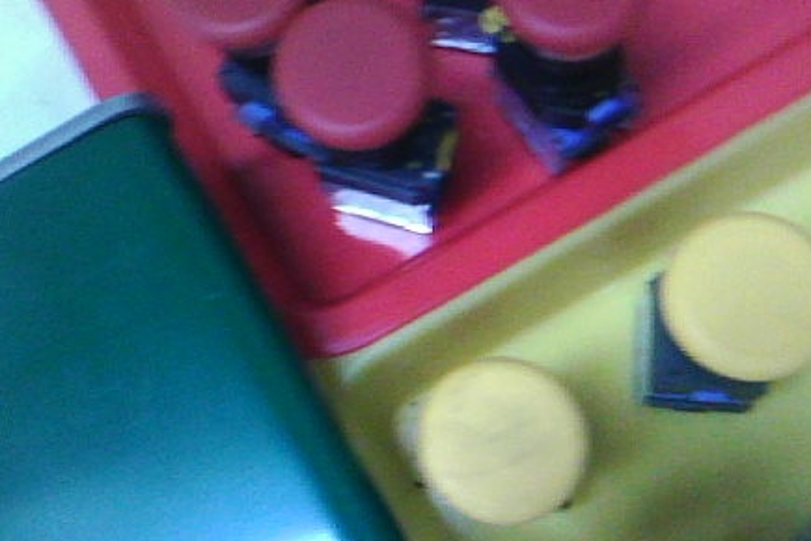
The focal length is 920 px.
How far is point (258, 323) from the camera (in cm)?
22.7
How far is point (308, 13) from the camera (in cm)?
22.5
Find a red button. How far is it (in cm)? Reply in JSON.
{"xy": [351, 60], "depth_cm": 22.1}
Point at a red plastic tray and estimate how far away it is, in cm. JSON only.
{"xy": [741, 36], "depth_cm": 29.2}
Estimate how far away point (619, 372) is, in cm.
28.3
